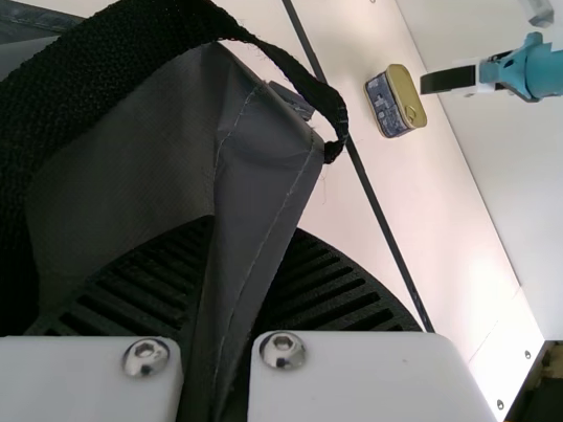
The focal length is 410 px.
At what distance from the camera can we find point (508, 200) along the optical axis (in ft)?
2.366

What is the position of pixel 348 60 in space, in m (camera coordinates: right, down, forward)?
(0.099, -0.222, 0.594)

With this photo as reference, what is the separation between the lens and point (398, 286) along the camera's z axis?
543 mm

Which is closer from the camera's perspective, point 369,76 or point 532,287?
point 369,76

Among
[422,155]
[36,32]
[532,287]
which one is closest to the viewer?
[36,32]

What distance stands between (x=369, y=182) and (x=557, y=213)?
1.156 feet

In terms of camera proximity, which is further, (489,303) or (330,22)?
(489,303)

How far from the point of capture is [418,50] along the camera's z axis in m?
0.736

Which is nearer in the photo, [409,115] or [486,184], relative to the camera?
[409,115]

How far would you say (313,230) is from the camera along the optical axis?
0.469m

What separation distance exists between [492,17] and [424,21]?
0.371 feet

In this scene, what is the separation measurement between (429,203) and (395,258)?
0.136 metres

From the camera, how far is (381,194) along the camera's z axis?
0.565 m

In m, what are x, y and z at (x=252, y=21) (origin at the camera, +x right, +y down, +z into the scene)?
(-0.035, -0.233, 0.489)

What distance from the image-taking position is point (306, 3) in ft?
1.846

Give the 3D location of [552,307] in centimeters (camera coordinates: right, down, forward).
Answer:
(47.2, 16.7, 73.1)

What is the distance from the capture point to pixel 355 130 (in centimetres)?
56.3

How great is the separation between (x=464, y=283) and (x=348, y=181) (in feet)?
0.889

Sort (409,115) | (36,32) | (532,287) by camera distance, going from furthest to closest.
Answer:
(532,287) → (409,115) → (36,32)

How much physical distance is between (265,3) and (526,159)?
491mm

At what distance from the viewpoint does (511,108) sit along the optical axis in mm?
666

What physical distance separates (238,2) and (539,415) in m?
2.146

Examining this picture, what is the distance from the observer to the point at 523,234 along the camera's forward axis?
723 mm
